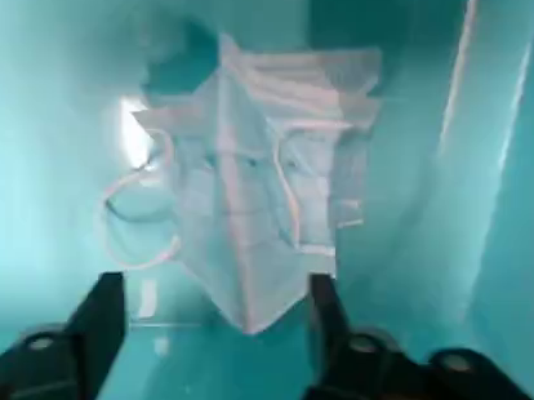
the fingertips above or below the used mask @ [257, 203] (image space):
Below.
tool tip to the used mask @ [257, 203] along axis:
0.061 m.
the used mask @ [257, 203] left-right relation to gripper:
Right.
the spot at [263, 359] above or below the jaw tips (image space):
Below.
